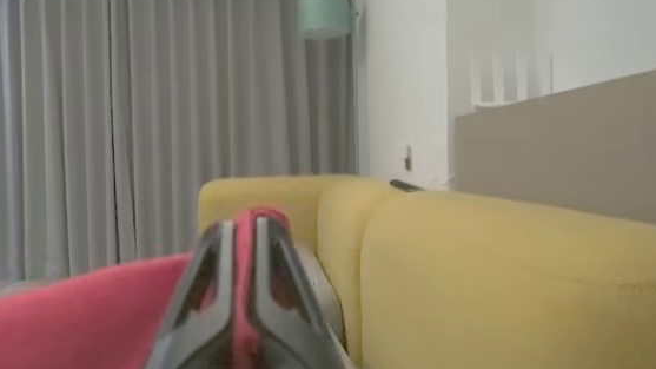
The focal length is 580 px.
By my estimate, pixel (432, 78) is 6.6 feet from the camera.
The camera depth at pixel (68, 256) is 11.6 feet.
Weighing pixel (35, 264) against pixel (426, 63) for camera distance, the nearer is pixel (426, 63).
